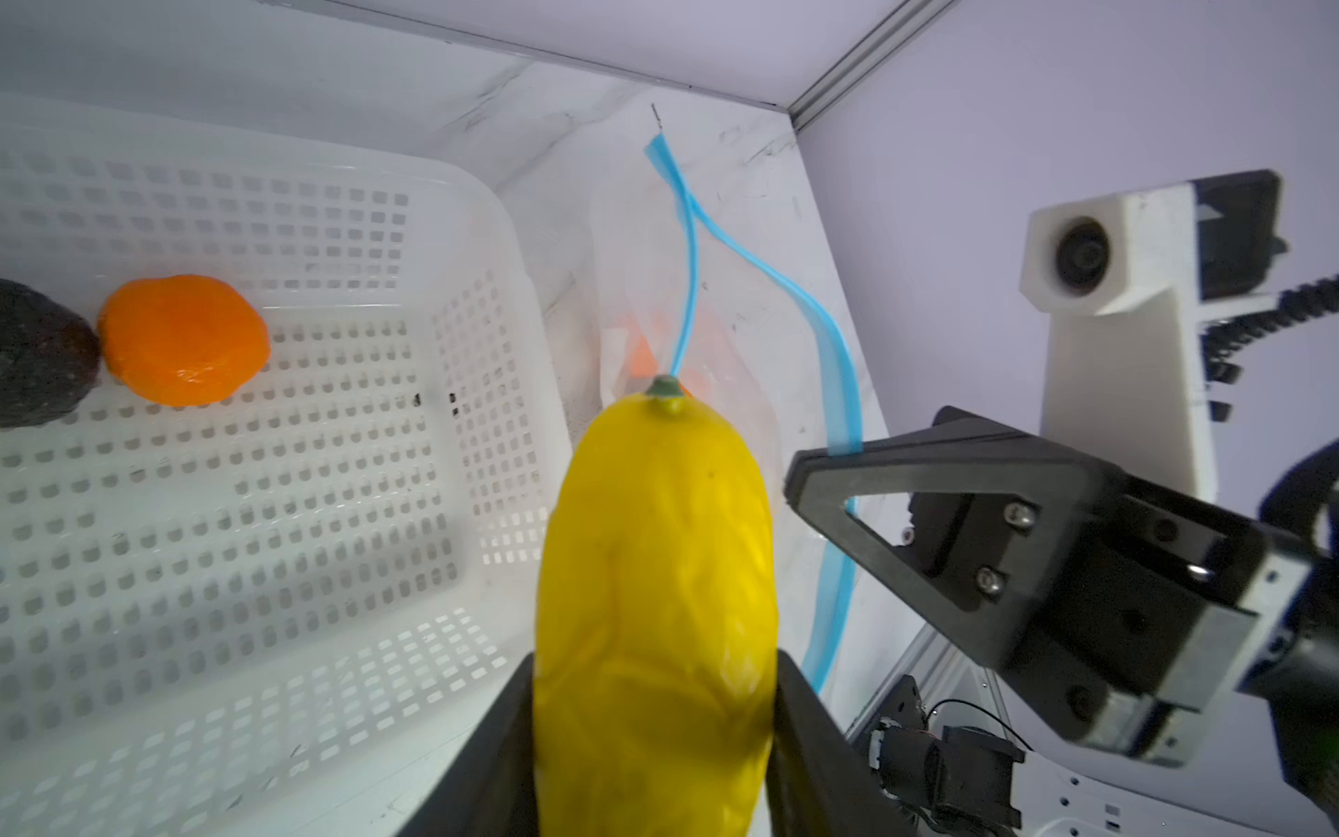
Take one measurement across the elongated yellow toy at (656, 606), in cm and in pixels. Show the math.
Real size ≈ 3.8 cm
Edge pixels: (537, 604), (777, 610)
Apparent size = √((777 - 537)² + (610 - 604)²) = 240 px
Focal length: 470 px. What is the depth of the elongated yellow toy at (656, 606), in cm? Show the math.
Depth = focal length · real size / apparent size = 470 · 3.8 / 240 = 7.4 cm
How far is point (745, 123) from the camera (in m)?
0.625
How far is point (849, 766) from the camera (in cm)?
6.5
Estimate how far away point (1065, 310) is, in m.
0.151
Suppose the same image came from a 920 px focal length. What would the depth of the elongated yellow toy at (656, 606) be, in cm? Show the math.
Depth = focal length · real size / apparent size = 920 · 3.8 / 240 = 14.6 cm
